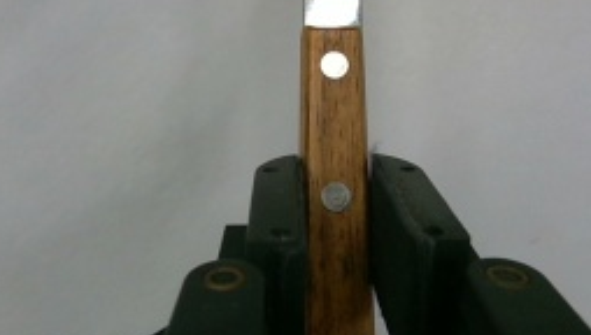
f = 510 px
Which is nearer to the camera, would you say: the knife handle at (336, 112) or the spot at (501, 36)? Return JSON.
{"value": "knife handle at (336, 112)"}

